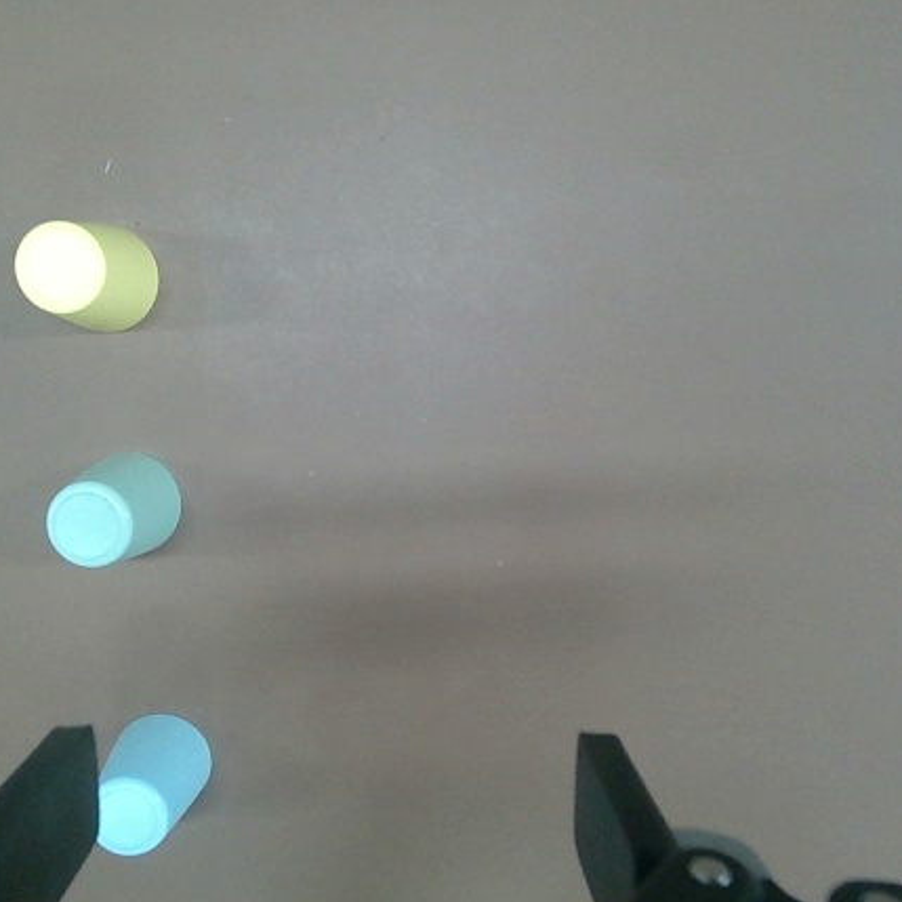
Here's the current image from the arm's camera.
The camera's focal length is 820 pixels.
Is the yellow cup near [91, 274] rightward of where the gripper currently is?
no

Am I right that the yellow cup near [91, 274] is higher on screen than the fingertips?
yes

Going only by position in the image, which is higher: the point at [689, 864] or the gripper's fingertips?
the gripper's fingertips

